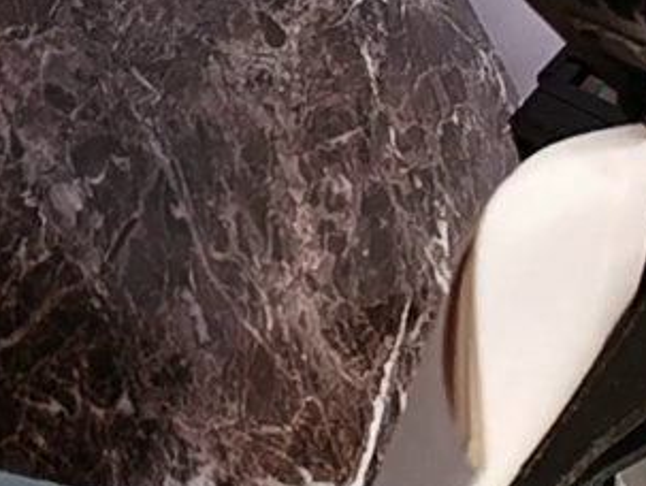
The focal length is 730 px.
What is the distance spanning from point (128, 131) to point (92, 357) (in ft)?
0.218

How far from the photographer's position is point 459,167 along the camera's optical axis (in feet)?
1.318

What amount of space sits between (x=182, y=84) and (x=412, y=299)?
0.459 ft

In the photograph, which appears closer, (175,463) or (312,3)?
(175,463)

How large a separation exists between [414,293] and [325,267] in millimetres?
64

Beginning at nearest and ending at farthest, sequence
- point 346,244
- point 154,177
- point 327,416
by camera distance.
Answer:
point 154,177, point 327,416, point 346,244

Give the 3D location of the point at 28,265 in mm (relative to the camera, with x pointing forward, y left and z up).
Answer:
(160, 68, -6)

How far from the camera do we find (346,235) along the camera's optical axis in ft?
0.917

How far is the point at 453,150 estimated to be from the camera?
1.321 feet

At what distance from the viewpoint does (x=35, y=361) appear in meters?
0.155

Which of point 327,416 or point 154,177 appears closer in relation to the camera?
point 154,177

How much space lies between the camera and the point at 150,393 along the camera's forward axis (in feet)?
0.589

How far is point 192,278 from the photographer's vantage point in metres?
0.205

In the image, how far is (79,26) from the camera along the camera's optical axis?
19.3 cm

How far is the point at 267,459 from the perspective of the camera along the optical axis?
20.7 cm

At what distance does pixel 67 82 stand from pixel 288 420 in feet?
0.388

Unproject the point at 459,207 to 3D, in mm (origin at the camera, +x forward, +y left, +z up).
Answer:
(384, -72, 18)

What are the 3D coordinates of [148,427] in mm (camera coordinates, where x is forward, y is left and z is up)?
(176, 43, -46)

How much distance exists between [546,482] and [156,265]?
4.57 inches

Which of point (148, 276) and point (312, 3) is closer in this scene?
point (148, 276)

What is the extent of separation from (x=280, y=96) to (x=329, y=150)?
0.032 meters

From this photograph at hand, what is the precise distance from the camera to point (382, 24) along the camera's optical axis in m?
0.372

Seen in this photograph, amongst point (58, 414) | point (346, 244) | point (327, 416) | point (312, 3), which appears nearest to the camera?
point (58, 414)
